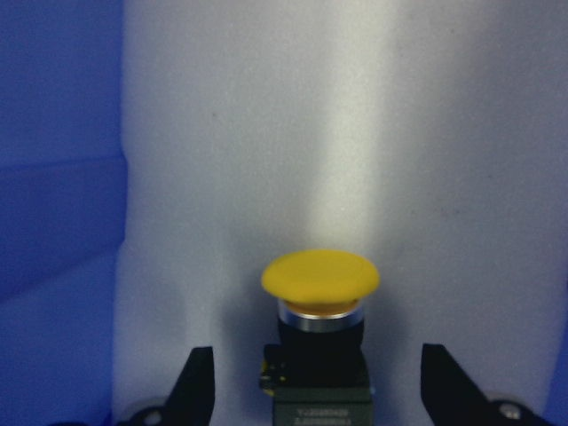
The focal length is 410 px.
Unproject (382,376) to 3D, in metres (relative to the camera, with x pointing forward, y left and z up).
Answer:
(0.166, -0.039, -0.066)

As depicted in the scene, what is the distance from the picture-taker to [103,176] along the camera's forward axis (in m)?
0.138

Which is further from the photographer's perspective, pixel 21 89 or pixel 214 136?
pixel 214 136

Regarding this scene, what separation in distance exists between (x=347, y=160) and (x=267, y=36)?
52mm

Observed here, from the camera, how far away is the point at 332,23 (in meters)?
0.145

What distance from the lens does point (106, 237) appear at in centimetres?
14.5

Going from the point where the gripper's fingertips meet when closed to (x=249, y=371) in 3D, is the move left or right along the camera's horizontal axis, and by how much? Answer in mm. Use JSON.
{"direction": "left", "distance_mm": 26}

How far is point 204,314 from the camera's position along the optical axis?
0.164 meters

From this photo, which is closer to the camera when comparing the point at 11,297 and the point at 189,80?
the point at 11,297

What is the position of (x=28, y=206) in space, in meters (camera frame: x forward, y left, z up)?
(0.104, 0.065, 0.002)

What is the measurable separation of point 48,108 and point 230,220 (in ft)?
0.232

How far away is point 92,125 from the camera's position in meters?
0.132

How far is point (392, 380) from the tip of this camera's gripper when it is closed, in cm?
3.3

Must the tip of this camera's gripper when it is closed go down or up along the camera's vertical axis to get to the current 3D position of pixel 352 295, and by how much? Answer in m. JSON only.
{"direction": "up", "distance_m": 0.031}

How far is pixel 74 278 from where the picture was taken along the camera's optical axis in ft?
0.431

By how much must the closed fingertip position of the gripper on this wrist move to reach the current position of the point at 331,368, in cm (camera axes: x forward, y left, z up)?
(-2.3, -0.3, 0.6)

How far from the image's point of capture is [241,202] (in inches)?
6.16

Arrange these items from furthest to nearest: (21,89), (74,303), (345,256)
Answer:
(345,256) > (74,303) > (21,89)

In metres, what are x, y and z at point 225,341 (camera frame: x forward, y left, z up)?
(0.166, 0.024, -0.051)

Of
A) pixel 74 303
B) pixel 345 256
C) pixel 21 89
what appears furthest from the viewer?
pixel 345 256

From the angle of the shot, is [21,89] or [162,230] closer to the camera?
[21,89]

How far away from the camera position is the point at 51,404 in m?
0.127

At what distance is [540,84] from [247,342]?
14.5cm

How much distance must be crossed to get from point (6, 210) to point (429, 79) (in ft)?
0.444

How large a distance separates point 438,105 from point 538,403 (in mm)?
125

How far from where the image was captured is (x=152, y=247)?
15.9 cm

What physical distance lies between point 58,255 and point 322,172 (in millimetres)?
91
